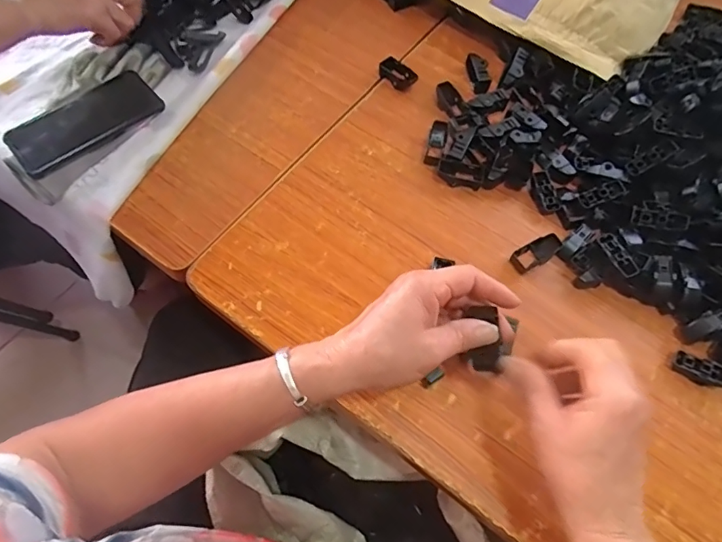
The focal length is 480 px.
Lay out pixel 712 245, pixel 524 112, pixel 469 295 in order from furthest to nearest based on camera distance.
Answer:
pixel 524 112, pixel 712 245, pixel 469 295

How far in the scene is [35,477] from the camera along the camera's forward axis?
0.976 ft

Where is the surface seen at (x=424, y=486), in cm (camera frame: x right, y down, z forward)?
(7.4, 25.2, 56.6)

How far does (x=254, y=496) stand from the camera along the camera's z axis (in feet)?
1.613

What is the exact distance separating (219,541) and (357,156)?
1.355 feet

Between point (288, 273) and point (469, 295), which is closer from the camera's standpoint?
point (469, 295)

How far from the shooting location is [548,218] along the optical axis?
522 mm

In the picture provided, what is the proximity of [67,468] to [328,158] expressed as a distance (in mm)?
377

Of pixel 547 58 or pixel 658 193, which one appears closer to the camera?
pixel 658 193

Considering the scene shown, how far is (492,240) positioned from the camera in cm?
51.4

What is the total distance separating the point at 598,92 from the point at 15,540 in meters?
0.634

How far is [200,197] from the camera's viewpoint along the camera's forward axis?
0.521 m

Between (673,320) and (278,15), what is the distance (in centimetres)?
58.6

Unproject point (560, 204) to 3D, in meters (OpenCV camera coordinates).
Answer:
(0.213, -0.071, 0.516)

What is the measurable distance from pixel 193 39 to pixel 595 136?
495 mm

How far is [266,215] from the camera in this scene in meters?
0.510

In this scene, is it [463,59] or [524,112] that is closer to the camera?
[524,112]

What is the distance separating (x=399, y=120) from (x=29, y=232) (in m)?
0.545

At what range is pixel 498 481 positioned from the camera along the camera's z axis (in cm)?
40.7

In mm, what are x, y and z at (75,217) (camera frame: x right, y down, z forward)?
(-315, -59, 535)

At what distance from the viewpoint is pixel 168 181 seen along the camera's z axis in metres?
0.534

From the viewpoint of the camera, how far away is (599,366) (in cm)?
32.6

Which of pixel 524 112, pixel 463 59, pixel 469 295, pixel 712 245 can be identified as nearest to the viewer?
pixel 469 295
